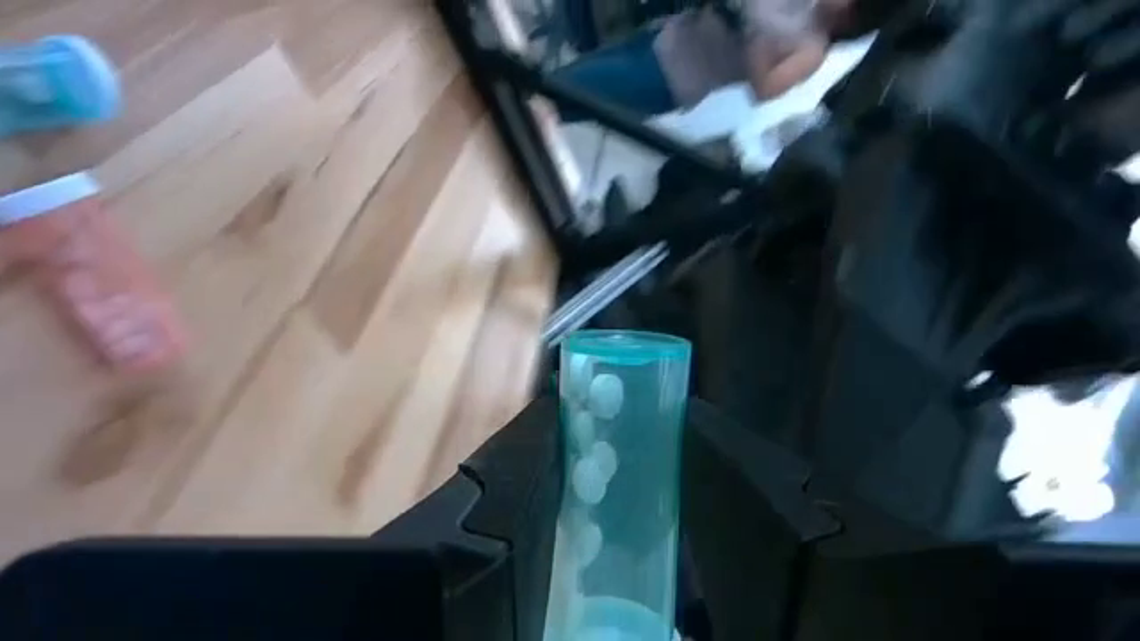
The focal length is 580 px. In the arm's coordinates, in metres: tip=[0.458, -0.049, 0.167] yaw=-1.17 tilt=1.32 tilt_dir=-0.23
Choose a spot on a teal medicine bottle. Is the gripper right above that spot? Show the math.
Teal medicine bottle: pixel (611, 467)
Going straight down, the gripper lands at: (46, 516)
Offset right in the image ~ -0.013 m (measured parallel to the ground, though from here the point appears right of the landing spot)
Offset up in the image ~ -0.012 m (measured parallel to the ground, though from here the point appears above the landing spot)
Image right, in the arm's axes = (cos(yaw), sin(yaw)) = (cos(-1.17), sin(-1.17)) = (0.390, -0.921)
Image up, in the arm's axes = (-sin(yaw), cos(yaw)) = (0.921, 0.390)
Move = offset right * image right + offset up * image up = -0.013 * (0.390, -0.921) + (-0.012) * (0.921, 0.390) = (-0.016, 0.007) m
Target = tip + move = (0.458, -0.049) + (-0.016, 0.007) = (0.442, -0.042) m
Length of the move = sqrt((-0.016)**2 + 0.007**2) = 0.017 m
Lined up (within 0.02 m)? 0.017 < 0.02, so yes
